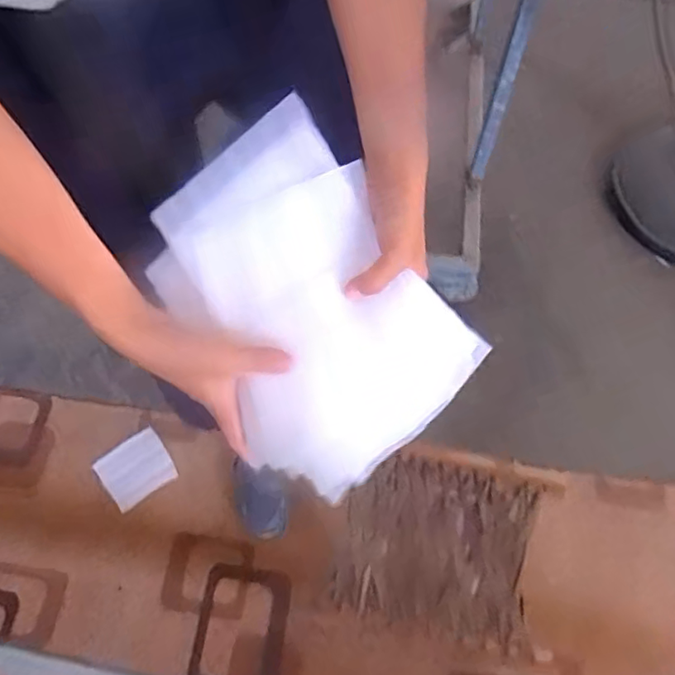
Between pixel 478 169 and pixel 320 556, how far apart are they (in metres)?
0.724

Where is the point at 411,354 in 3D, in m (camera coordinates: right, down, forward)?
(0.054, 0.012, 0.405)

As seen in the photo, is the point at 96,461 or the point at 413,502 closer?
the point at 413,502

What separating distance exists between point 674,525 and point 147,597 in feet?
2.823

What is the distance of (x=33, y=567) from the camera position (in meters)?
0.910

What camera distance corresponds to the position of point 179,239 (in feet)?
1.409

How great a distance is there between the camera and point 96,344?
1.044 metres

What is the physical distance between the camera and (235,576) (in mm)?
896

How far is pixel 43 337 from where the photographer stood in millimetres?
1063

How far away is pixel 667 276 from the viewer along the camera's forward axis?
1154mm

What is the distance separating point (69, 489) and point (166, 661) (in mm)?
332

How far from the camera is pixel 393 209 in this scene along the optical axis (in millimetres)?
401

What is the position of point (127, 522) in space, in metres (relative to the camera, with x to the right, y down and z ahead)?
(-0.354, 0.312, 0.933)

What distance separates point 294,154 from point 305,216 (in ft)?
0.163

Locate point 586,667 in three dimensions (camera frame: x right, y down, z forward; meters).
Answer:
(0.371, 0.490, 0.823)

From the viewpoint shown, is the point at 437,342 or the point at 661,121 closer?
the point at 437,342

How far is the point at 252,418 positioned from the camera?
41.8cm

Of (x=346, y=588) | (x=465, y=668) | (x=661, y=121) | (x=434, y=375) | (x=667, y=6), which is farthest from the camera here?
(x=667, y=6)

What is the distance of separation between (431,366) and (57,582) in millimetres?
818

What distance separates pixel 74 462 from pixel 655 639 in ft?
3.234

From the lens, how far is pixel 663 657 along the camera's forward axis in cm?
82.0

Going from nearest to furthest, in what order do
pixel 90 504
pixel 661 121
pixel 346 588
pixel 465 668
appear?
pixel 346 588 → pixel 465 668 → pixel 90 504 → pixel 661 121
